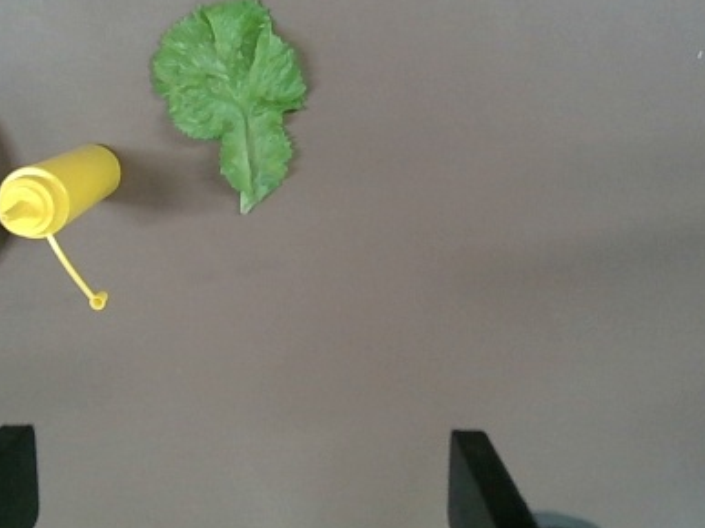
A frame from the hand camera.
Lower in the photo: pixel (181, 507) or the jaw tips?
pixel (181, 507)

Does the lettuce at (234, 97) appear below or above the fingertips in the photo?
above

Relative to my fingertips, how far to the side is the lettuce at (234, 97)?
left 35 millimetres

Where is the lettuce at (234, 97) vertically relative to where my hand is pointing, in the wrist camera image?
up 87 millimetres

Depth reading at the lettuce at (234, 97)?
572 millimetres

